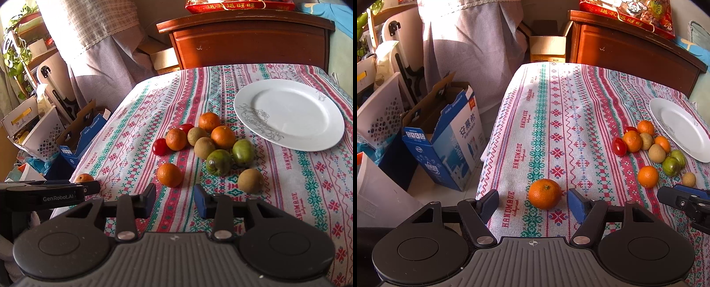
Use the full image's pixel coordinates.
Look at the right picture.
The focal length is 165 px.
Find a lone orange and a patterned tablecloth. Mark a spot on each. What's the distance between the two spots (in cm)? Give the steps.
Lone orange: at (545, 193), depth: about 14.2 cm
Patterned tablecloth: at (555, 114), depth: about 25.7 cm
Offset in the image plane: about 9.9 cm
Depth offset = 25.7 - 14.2 = 11.5 cm
Total distance = sqrt(offset in the image plane^2 + depth offset^2) = sqrt(9.9^2 + 11.5^2) = 15.2 cm
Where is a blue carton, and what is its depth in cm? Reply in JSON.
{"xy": [445, 141], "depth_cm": 38.2}
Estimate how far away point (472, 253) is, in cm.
5.2
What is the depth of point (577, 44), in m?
0.360
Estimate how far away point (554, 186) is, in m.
0.148
